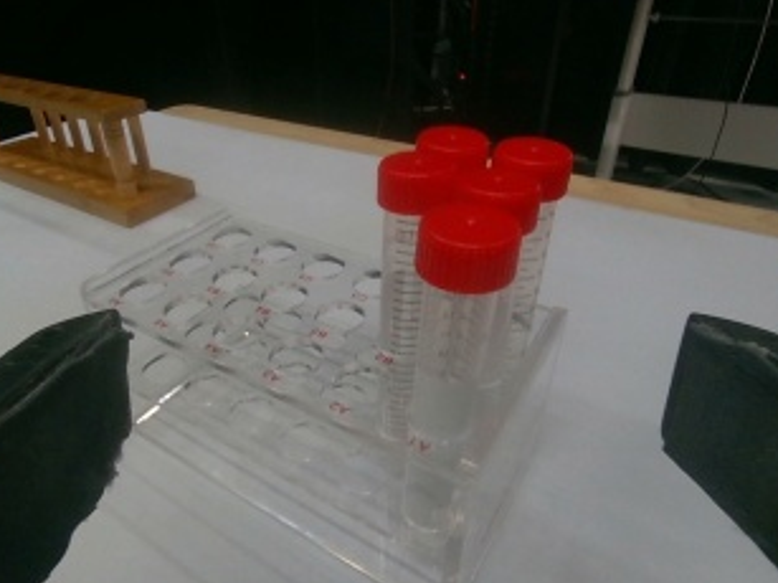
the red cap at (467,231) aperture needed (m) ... 0.020
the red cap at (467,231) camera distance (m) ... 0.111
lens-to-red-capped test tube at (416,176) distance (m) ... 0.135
